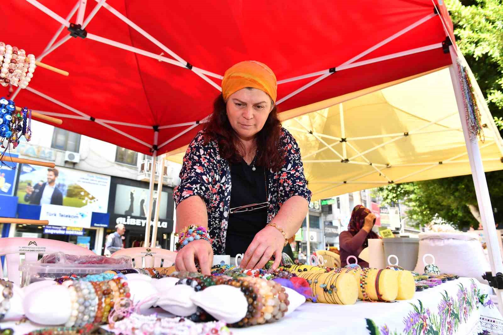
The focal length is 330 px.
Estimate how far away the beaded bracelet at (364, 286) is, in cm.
78.8
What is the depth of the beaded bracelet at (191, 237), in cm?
95.3
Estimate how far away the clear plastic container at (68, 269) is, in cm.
93.3
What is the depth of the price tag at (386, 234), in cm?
285.2
